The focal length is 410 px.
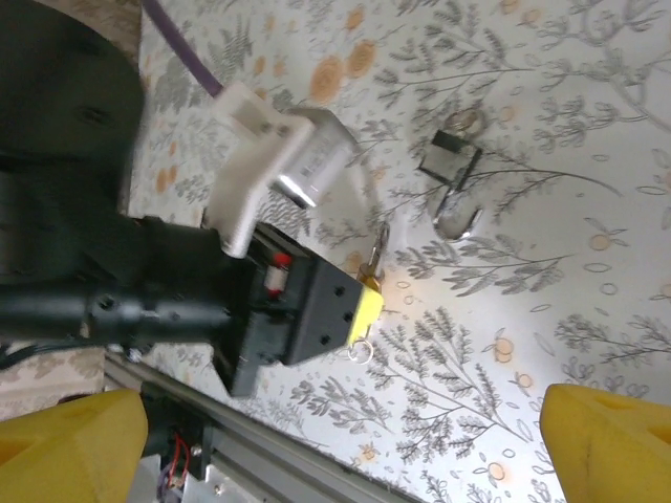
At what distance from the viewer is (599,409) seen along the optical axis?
7.6 cm

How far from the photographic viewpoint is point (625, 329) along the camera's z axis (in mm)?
188

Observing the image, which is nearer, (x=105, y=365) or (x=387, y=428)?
(x=387, y=428)

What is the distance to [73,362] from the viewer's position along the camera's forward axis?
0.720m

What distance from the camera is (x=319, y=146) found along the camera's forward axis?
0.601ft

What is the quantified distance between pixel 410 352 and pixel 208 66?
1.470 feet

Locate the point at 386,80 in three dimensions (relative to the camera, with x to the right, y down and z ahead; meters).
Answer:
(0.035, -0.127, 0.303)

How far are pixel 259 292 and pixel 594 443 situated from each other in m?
0.127

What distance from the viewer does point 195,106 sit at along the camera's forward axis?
539 mm

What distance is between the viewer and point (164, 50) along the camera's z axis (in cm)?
64.0

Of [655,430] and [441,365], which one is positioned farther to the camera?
[441,365]

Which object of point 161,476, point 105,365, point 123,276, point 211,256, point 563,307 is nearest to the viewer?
point 123,276

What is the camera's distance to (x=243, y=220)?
6.95 inches

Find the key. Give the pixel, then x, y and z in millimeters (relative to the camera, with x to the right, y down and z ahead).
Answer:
(372, 270), at (24, 14, 289)

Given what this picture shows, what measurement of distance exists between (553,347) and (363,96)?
0.222m

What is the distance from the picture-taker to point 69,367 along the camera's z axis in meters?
0.715

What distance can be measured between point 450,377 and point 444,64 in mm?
202

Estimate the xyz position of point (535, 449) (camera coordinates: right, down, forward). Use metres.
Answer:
(0.103, 0.104, 0.212)
